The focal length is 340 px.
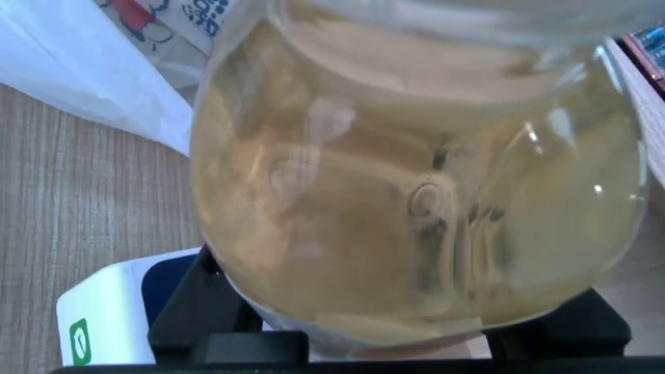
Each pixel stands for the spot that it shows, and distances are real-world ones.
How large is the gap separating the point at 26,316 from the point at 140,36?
0.696ft

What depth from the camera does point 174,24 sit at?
294 mm

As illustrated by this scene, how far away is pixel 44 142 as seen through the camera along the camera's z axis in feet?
0.61

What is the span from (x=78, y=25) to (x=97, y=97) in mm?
34

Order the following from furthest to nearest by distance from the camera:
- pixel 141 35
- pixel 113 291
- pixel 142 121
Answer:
1. pixel 141 35
2. pixel 142 121
3. pixel 113 291

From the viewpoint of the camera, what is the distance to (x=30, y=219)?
0.543 ft

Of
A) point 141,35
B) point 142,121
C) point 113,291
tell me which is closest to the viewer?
point 113,291

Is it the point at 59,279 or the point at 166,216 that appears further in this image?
the point at 166,216

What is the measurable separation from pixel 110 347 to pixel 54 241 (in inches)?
3.16

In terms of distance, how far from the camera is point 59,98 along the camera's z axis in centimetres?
18.1

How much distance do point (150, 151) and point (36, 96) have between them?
0.07 meters

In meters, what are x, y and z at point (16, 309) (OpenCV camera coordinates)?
(-0.138, 0.055, 0.147)

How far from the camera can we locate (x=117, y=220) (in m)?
0.20

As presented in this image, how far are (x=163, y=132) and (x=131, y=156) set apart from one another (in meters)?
0.05

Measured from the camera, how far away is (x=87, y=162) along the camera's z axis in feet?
0.65

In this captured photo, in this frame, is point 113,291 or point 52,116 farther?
point 52,116

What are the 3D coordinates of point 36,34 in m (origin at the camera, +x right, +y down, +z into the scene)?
(-0.136, -0.069, 0.155)

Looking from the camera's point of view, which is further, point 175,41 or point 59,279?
point 175,41

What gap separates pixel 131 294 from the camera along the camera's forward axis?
0.13 m

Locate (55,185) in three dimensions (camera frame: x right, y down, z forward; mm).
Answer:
(-149, 1, 181)

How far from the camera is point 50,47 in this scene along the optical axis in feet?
0.52

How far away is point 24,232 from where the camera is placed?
0.16 metres

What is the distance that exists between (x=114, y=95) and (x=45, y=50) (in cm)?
3.3
